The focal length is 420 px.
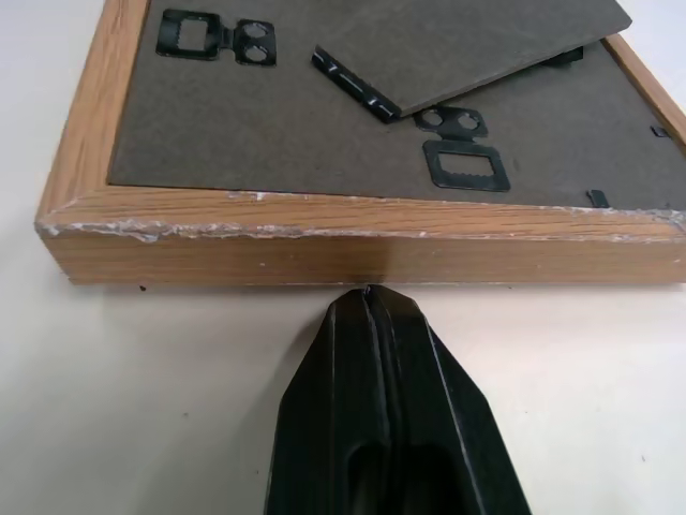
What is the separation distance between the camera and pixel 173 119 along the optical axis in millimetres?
91

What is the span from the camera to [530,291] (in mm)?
122

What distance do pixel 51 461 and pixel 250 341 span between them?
0.043 m

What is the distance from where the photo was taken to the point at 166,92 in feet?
0.314

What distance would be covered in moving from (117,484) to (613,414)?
114 mm

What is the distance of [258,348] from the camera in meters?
0.096

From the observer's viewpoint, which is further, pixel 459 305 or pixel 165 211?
pixel 459 305

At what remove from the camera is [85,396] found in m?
0.085

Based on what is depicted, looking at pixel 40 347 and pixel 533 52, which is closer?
pixel 40 347

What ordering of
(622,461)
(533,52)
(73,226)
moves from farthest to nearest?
(533,52), (622,461), (73,226)

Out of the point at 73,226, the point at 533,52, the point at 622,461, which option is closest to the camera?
the point at 73,226

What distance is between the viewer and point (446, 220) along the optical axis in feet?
0.292

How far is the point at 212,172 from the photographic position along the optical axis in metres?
0.084

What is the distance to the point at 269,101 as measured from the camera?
101 mm

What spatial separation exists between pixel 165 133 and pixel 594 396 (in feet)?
0.394

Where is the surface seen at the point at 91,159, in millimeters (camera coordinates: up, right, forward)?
(19, -47, 80)

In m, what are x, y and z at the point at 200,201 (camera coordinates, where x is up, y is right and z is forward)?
(0.010, -0.025, 0.079)

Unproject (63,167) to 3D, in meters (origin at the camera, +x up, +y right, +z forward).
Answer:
(0.017, -0.051, 0.079)

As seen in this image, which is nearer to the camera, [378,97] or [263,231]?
[263,231]

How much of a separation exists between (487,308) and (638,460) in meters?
0.049

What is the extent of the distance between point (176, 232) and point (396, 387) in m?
0.046

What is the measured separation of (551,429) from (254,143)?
9.5 cm

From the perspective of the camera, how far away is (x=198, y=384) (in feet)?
0.296
